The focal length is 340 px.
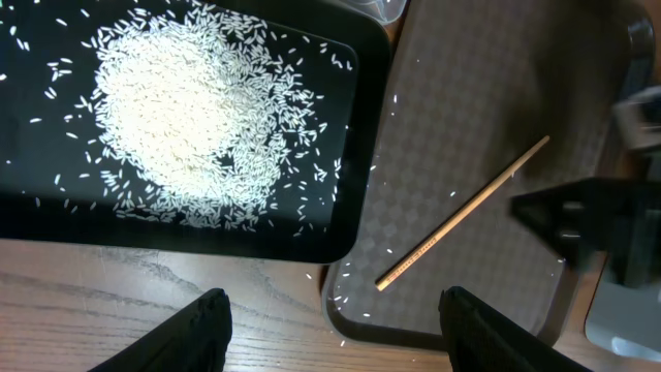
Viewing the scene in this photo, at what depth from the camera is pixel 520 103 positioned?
13.36 inches

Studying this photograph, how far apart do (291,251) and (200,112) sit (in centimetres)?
12.8

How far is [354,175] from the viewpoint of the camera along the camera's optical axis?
11.19 inches

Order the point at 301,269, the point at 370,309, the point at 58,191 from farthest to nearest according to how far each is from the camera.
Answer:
1. the point at 370,309
2. the point at 301,269
3. the point at 58,191

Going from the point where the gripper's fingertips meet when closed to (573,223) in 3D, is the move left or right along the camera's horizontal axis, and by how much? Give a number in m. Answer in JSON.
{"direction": "right", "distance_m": 0.165}

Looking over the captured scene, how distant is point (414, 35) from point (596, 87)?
0.767 ft

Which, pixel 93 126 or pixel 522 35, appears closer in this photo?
pixel 93 126

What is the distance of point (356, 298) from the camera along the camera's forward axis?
1.022 ft

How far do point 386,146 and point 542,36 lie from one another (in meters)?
0.205

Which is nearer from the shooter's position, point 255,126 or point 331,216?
point 255,126

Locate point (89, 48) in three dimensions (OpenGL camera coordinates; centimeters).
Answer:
(-16.6, 9.4, -22.6)

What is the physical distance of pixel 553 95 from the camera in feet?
1.152

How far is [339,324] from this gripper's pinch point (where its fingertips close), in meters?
0.229

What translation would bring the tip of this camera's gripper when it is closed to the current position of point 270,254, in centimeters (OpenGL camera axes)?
(-4.6, -1.7, -15.6)

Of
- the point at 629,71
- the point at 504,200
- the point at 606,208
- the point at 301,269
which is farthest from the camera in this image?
the point at 629,71

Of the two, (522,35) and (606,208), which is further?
(522,35)

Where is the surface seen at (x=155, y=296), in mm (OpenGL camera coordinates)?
(-140, -86, -263)

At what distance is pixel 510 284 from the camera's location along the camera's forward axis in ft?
1.203

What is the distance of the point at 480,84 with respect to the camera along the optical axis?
322mm

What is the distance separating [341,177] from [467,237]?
150 mm

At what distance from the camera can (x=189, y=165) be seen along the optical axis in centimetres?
25.2

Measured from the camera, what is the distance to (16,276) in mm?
234

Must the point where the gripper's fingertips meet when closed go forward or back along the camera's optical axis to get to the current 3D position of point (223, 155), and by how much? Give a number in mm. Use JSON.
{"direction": "forward", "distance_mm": 165}

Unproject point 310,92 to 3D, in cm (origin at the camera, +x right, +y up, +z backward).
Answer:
(-1.8, 7.7, -27.5)

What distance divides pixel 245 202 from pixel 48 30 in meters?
0.172

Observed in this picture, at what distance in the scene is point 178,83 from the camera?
0.244 m

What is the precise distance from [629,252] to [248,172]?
0.265 m
